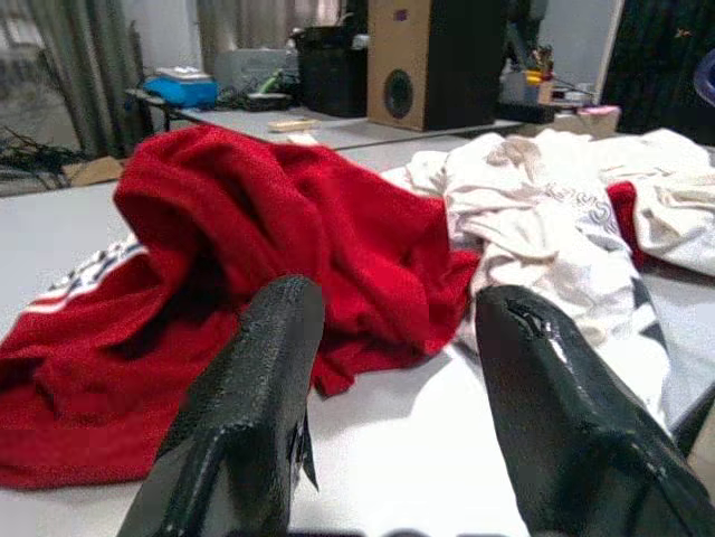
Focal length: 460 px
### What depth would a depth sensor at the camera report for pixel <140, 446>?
21.5 centimetres.

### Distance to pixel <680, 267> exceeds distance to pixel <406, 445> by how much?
19.4 centimetres.

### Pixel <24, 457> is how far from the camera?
20.6 centimetres.

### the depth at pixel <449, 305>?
31.0 centimetres.

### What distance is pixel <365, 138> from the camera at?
100.2 centimetres.

